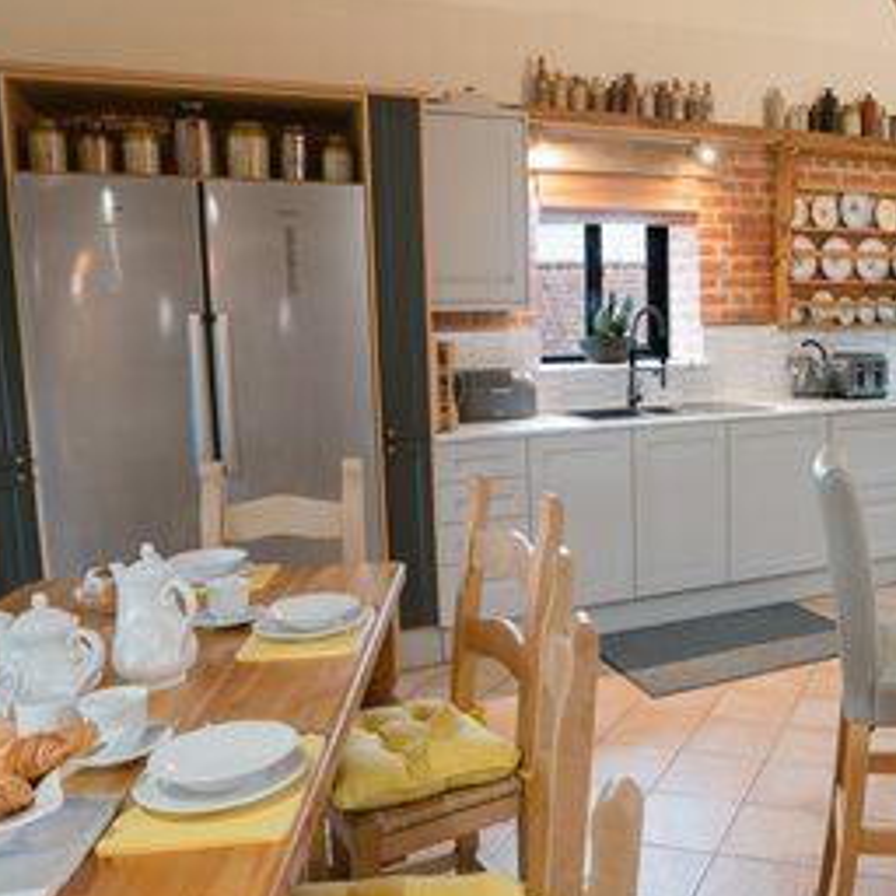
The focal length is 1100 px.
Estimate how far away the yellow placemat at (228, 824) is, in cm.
131.0
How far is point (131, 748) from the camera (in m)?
1.507
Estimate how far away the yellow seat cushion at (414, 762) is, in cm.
209.2
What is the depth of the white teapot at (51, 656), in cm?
156.3
